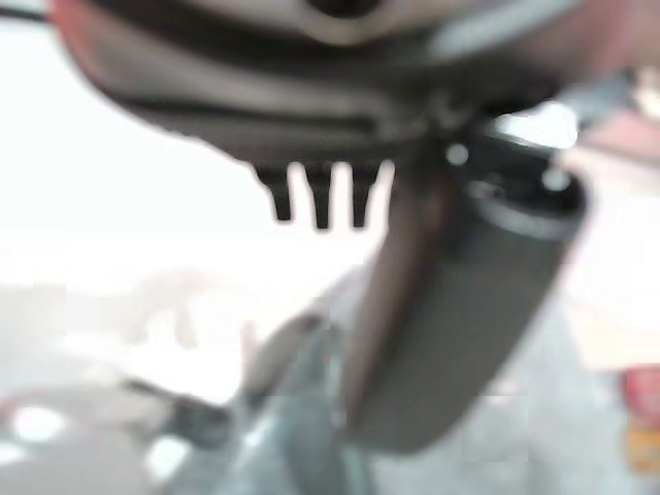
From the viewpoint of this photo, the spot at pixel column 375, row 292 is 2.5 in away.
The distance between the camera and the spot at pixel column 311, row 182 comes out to 4.6 in.
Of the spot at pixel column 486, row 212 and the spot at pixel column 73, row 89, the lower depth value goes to the spot at pixel column 486, row 212.
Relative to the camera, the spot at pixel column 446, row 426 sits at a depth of 2.8 in.
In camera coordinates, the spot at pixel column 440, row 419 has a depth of 2.7 in.
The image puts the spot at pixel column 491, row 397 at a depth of 11.3 in.
